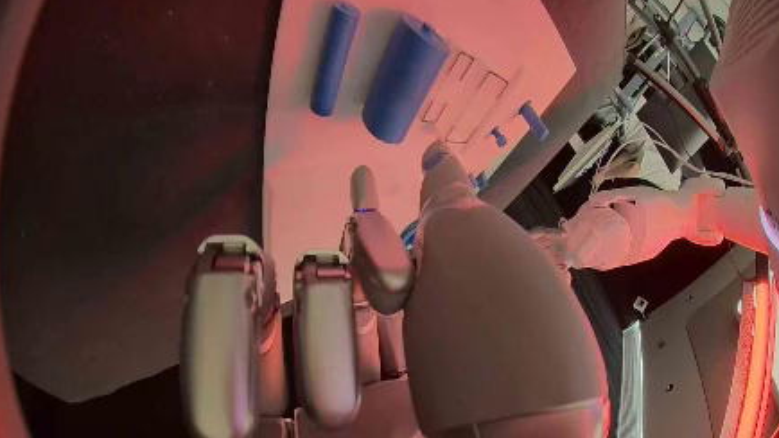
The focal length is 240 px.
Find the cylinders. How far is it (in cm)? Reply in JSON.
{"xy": [404, 76], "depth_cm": 12.3}
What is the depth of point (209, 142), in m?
0.102
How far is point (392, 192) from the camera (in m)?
0.272
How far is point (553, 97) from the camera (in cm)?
32.2
